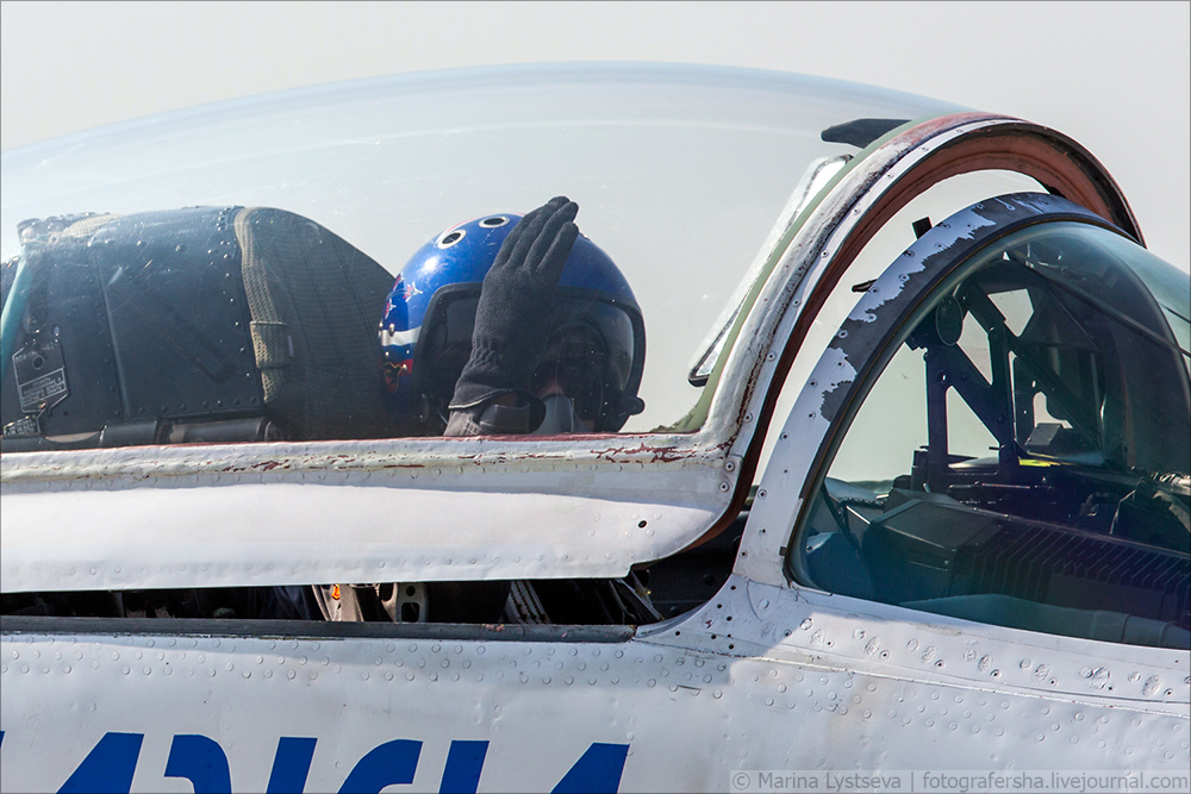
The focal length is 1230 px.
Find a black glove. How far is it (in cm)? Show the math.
Position in the image: (517, 306)
Opposite edges: (479, 404), (560, 197)
Span in the image = √((560 - 479)² + (404 - 197)²) = 222 px
Real span ≈ 22.1 cm
Distance = focal length · real span / span in the image = 1230 · 22.1 / 222 = 122.4 cm
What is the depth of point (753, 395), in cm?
113.5
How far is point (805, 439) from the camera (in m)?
1.12
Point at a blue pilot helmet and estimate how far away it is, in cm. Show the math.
Position in the image: (449, 325)
Opposite edges: (382, 318), (644, 342)
Span in the image = √((644 - 382)² + (342 - 318)²) = 263 px
Real span ≈ 26.3 cm
Distance = focal length · real span / span in the image = 1230 · 26.3 / 263 = 123.0 cm
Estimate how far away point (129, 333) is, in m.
1.27
